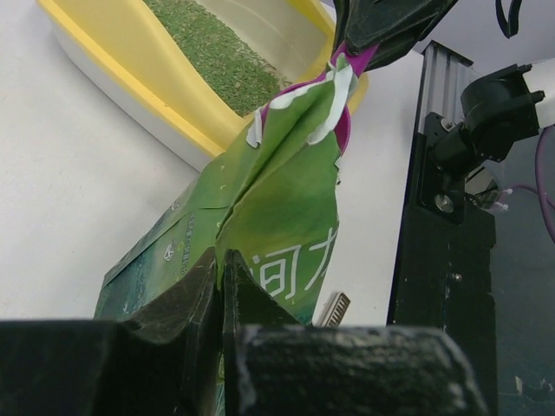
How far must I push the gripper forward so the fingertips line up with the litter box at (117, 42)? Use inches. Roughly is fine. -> about 10in
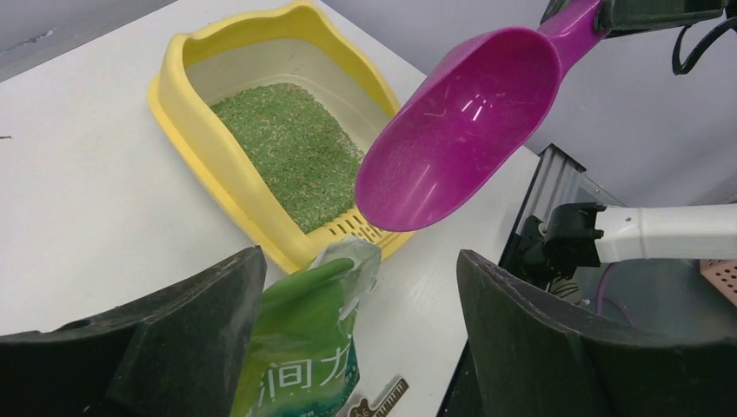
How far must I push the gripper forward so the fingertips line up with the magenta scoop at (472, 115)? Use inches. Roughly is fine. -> about 3in
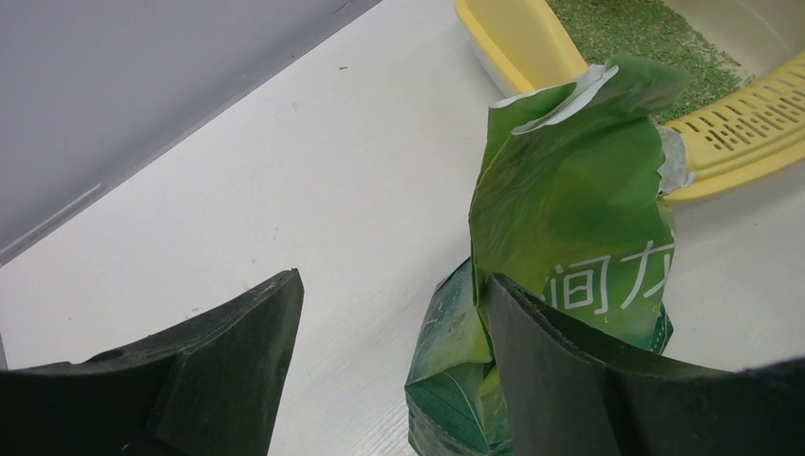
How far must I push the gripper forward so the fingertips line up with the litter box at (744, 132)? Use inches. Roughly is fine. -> about 7in
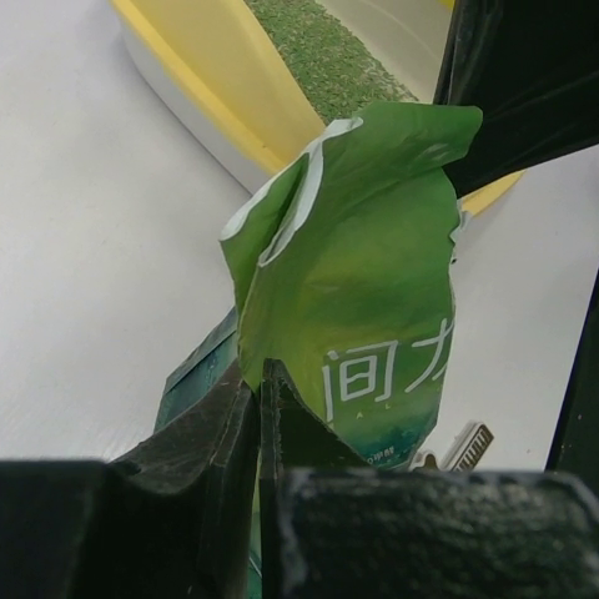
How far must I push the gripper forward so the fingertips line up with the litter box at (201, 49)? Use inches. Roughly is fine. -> about 12in
